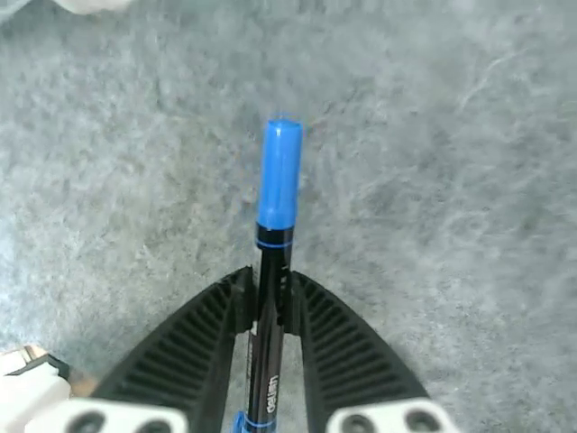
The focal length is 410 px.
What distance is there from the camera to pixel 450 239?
0.23 meters

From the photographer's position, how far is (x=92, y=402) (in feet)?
0.24

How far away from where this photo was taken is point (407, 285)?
0.773ft

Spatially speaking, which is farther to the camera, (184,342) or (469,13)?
(469,13)

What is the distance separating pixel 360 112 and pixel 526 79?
0.09 meters

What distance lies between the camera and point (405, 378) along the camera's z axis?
8.8cm

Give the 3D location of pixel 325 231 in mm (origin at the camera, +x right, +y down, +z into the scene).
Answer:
(17, 8, 232)

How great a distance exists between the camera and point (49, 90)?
0.23m

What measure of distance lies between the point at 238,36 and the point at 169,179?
0.285 feet

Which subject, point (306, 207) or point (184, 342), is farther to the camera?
point (306, 207)

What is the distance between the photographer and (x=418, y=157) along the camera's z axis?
0.22 meters

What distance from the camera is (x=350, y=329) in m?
0.10

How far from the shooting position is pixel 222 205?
0.23 metres

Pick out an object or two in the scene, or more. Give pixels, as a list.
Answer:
- pen (275,207)

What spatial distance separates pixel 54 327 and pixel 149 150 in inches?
5.09

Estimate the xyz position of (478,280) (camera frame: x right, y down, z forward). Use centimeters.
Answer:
(10.3, 3.6, 23.2)

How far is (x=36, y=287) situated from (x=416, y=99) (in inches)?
9.82
